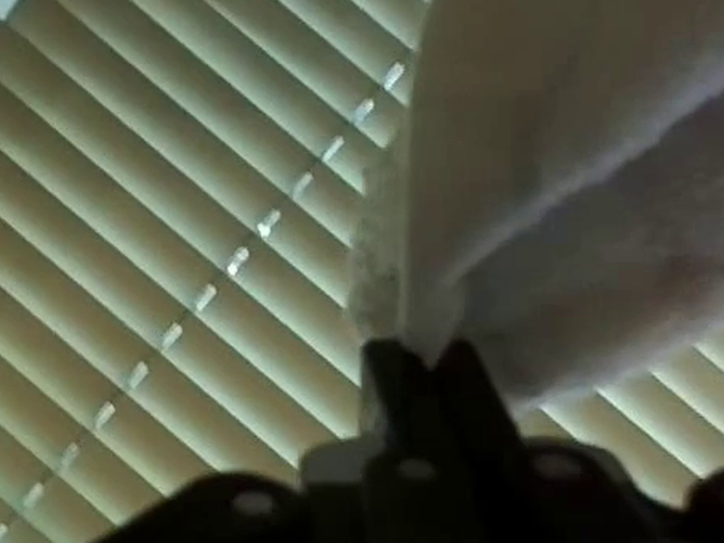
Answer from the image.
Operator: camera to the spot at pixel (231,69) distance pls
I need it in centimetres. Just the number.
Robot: 45.6
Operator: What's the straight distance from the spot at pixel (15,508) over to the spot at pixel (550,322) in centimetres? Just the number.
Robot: 29.7
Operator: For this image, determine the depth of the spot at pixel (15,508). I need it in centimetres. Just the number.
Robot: 41.5
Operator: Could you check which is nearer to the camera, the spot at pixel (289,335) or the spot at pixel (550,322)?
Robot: spot at pixel (550,322)
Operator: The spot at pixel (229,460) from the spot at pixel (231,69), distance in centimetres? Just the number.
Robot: 15.1
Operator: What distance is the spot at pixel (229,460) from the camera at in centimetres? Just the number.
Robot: 43.2
